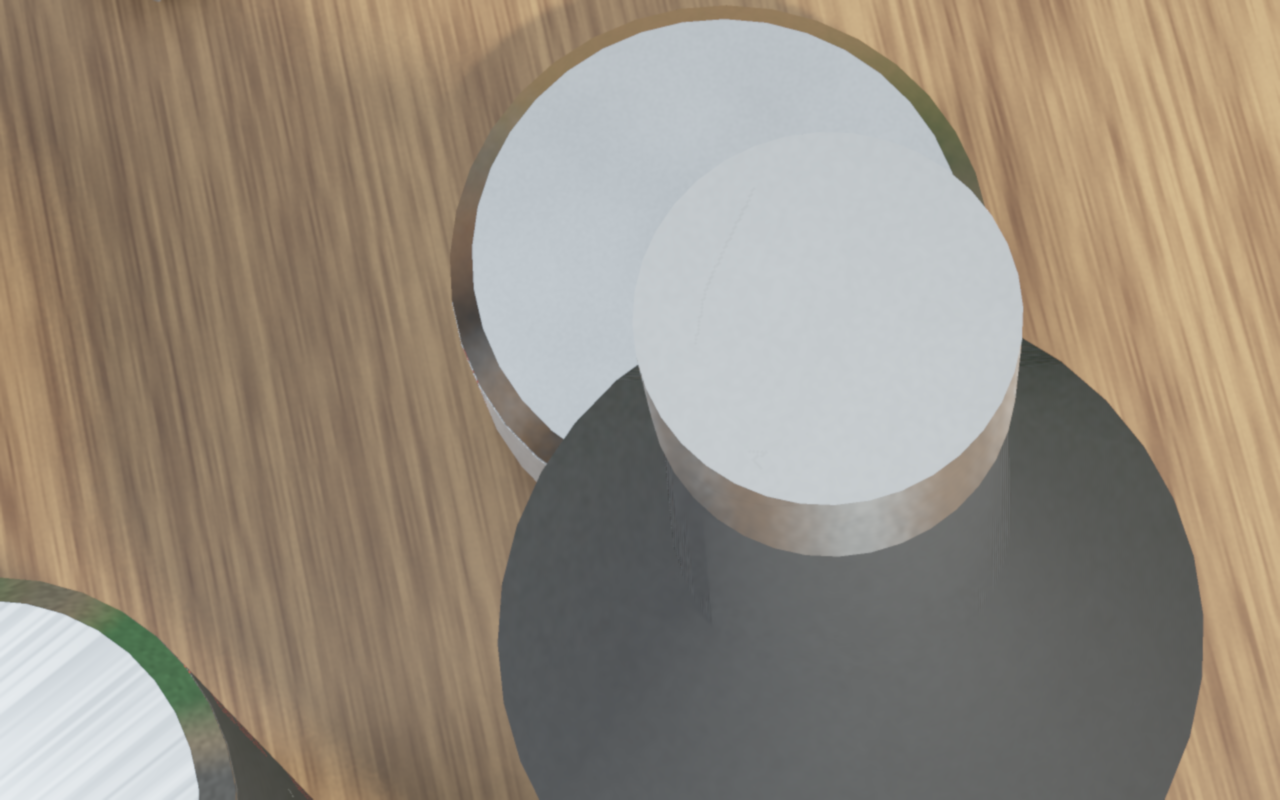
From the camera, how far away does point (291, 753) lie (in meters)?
0.58

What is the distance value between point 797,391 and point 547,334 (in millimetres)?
283

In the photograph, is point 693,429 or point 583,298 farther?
point 583,298

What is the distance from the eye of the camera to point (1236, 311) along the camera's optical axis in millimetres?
585

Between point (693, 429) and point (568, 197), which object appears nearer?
point (693, 429)

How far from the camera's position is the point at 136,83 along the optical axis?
609 mm

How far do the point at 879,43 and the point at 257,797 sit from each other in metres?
0.19

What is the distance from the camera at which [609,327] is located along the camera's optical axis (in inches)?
21.85

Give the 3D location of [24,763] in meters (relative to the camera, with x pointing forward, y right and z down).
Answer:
(0.453, -0.078, 0.046)

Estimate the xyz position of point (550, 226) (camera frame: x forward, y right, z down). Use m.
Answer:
(0.560, -0.014, -0.027)

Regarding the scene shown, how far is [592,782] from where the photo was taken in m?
0.37

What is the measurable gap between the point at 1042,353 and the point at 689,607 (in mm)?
71

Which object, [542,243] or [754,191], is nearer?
[754,191]

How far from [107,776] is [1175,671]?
14.7 centimetres

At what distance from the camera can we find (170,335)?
597 millimetres

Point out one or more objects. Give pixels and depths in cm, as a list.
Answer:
- bottle [846, 522]: 27.7 cm

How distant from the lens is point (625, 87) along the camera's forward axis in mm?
566

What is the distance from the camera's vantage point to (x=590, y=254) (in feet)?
1.83
